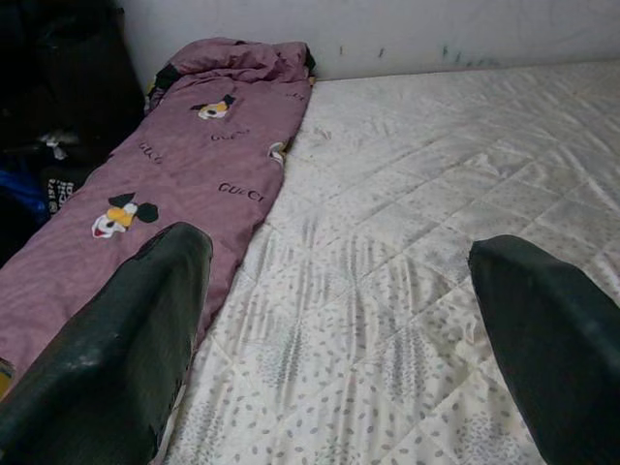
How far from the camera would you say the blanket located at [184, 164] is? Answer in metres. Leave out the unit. 0.836
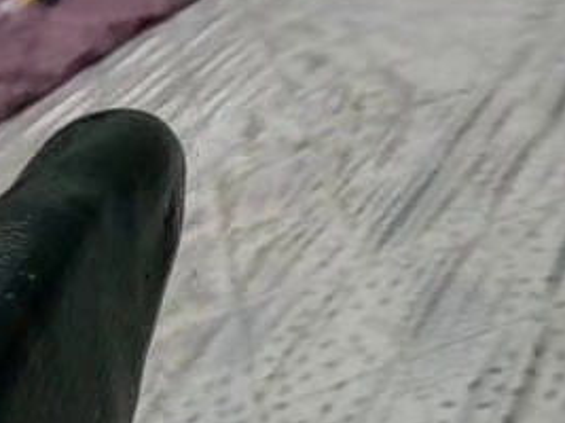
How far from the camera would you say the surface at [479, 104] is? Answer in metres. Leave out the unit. 0.763
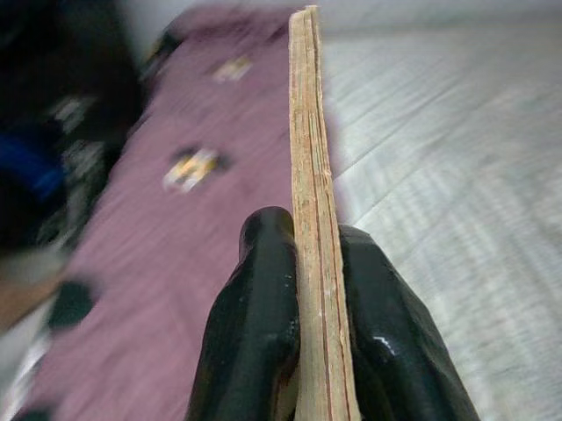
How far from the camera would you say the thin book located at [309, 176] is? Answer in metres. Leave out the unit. 0.092
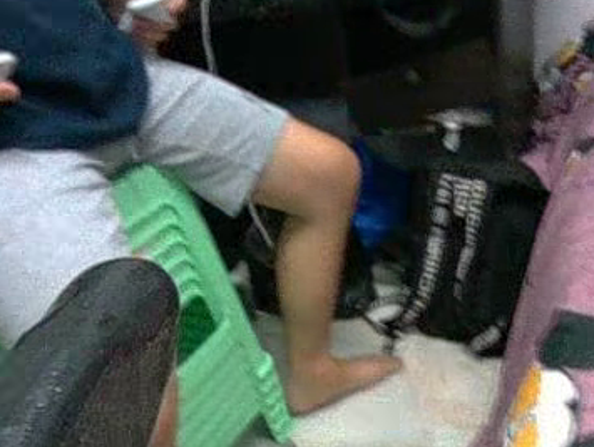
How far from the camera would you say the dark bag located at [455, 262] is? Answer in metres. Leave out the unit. 1.248
